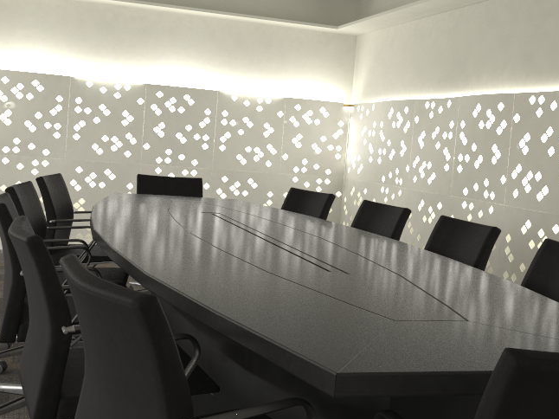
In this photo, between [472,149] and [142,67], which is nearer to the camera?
[472,149]

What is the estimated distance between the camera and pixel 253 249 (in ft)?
8.30

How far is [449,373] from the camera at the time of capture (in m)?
1.29

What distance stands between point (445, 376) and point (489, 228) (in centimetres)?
183

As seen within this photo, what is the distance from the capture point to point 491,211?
187 inches

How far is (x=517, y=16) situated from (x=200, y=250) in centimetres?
301

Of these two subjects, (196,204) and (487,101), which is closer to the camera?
(196,204)

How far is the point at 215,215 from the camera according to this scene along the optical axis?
358cm

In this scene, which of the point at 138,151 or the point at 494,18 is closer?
the point at 494,18

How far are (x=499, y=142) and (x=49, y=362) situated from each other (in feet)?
11.2

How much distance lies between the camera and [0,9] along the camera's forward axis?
19.2 ft

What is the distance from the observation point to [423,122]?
5465 millimetres

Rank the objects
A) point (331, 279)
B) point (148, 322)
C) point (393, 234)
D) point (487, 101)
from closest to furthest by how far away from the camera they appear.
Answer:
point (148, 322)
point (331, 279)
point (393, 234)
point (487, 101)

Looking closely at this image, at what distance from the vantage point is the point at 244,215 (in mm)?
3684

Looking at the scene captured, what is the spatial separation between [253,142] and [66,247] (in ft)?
12.1

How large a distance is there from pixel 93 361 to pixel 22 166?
4.93m

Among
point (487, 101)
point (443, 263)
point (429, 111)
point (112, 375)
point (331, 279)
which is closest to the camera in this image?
point (112, 375)

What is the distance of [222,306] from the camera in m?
1.64

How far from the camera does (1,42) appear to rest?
5890 mm

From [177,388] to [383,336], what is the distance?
0.44m

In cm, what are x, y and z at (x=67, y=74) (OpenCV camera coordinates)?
(-170, -108, 607)

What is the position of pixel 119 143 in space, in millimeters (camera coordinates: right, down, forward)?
(-1312, -544, 6255)

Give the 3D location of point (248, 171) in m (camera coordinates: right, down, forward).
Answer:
(-0.26, -0.32, 6.45)
